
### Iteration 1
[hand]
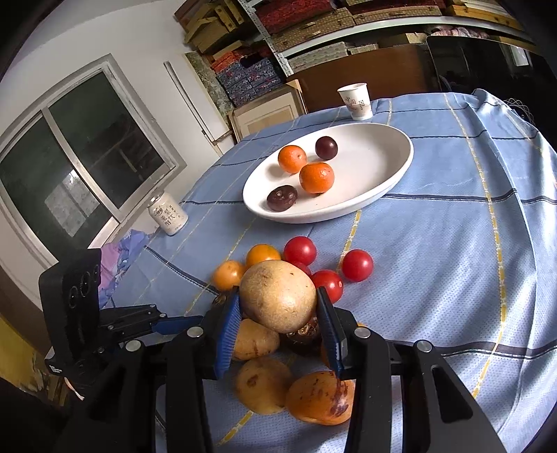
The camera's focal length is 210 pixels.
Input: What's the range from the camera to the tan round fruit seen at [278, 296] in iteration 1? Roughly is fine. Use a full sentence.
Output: The distance between the lens and the tan round fruit seen at [278, 296] in iteration 1 is 10 centimetres.

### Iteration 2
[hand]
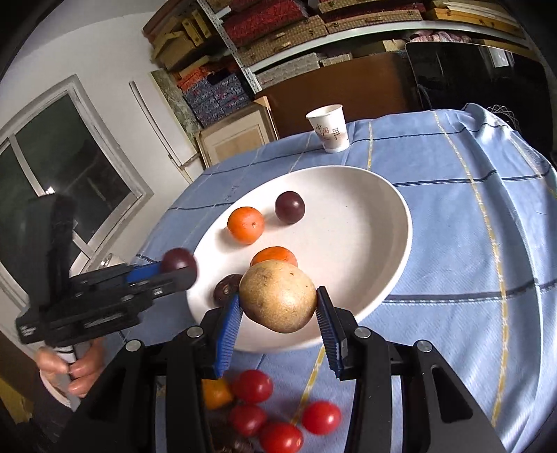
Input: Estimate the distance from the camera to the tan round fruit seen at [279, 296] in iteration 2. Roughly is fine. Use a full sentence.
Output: The camera is separated from the tan round fruit seen at [279, 296] in iteration 2 by 10 centimetres.
